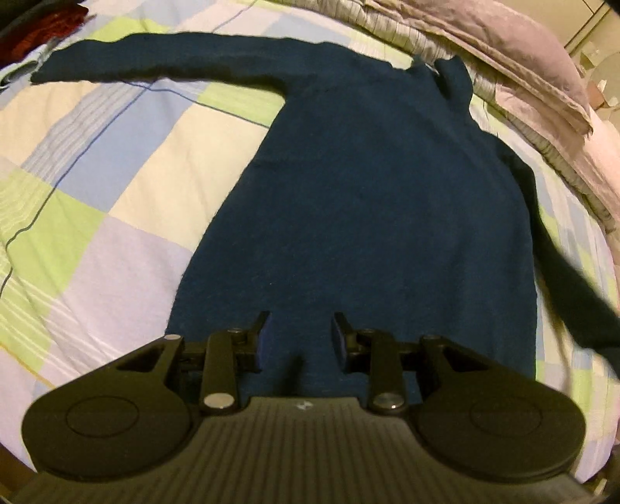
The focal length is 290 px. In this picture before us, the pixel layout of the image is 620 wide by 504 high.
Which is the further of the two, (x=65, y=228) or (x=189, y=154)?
(x=189, y=154)

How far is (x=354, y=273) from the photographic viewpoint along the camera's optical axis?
26.2 cm

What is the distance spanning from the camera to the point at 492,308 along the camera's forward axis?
0.987 ft

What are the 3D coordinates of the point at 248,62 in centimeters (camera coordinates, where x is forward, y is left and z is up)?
(34.3, 8.1, 27.0)

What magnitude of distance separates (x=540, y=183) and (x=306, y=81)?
614 mm

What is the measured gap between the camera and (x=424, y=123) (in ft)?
1.30

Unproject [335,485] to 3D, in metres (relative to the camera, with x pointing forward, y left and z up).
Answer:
(0.037, -0.006, -0.042)

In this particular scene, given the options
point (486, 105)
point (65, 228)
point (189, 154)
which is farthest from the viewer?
point (486, 105)

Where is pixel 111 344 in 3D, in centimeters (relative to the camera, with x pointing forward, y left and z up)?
(17.8, 15.2, -7.6)

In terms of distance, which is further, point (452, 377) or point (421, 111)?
point (421, 111)

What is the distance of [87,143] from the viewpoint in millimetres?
232

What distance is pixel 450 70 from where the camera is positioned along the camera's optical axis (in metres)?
0.45

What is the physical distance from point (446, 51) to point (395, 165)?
0.48 m

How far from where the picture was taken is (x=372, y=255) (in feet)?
0.91

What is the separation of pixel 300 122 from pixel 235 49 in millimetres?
184

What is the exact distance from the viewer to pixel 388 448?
0.04 m

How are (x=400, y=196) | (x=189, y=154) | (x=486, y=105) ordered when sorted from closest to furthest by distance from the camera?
1. (x=189, y=154)
2. (x=400, y=196)
3. (x=486, y=105)

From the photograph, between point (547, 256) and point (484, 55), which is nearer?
point (547, 256)

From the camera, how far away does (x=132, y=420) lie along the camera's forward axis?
4.6 centimetres

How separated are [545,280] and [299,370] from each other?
471 mm

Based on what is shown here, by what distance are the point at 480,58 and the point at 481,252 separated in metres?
0.54

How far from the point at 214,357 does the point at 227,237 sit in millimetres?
170

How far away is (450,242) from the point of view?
1.036 ft
